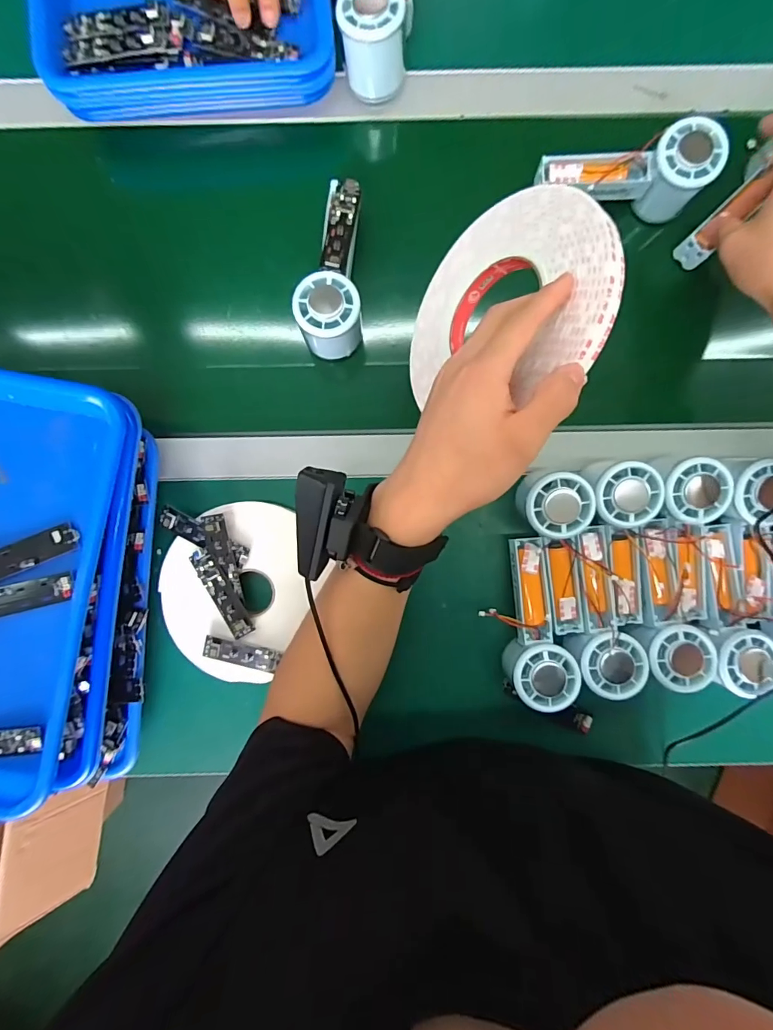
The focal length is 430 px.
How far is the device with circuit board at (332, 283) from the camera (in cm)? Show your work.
Opposite edges: (332, 180), (333, 361)
Actual span ≈ 16.7 cm
Apparent span = √((333 − 332)² + (361 − 180)²) = 181 px
Distance = focal length × actual span / apparent span = 430 × 16.7 / 181 = 39.7 cm
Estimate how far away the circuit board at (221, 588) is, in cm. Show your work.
Opposite edges: (197, 548), (248, 634)
Actual span ≈ 9.5 cm
Apparent span = √((248 − 197)² + (634 − 548)²) = 100 px
Distance = focal length × actual span / apparent span = 430 × 9.5 / 100 = 40.9 cm
